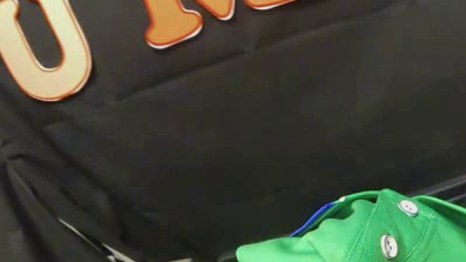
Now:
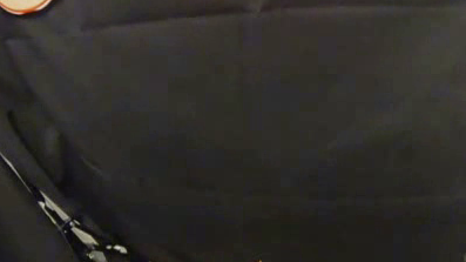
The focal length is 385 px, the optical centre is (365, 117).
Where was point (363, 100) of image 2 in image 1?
[349, 92]
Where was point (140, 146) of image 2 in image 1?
[190, 176]
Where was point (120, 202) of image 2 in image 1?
[182, 234]
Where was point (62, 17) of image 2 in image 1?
[98, 93]
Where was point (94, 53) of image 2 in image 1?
[134, 111]
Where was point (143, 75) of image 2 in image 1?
[180, 118]
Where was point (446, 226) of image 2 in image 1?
[448, 174]
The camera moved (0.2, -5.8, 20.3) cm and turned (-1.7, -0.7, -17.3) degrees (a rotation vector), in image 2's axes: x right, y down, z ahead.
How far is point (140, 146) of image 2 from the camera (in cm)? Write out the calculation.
Match in image 1: (190, 176)
Lens distortion: too large to triangulate
Depth ≈ 66.5 cm
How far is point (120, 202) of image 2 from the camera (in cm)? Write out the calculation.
Match in image 1: (182, 234)
Lens distortion: too large to triangulate
Depth ≈ 81.4 cm
